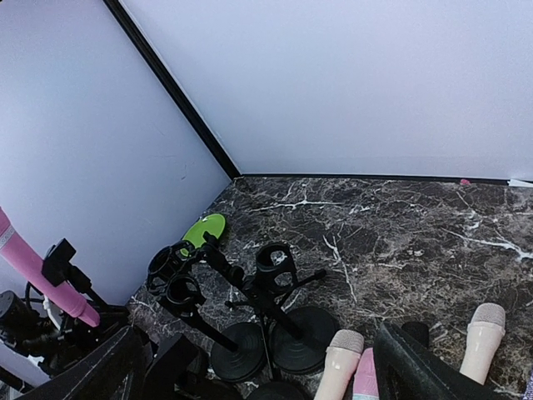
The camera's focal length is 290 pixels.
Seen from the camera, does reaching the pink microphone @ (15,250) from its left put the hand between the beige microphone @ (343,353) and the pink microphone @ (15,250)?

no

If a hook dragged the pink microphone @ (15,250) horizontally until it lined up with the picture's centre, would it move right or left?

right

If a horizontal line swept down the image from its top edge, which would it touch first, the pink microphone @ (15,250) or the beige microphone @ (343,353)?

the pink microphone

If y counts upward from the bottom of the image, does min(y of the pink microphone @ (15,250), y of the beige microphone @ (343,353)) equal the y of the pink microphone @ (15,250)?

no

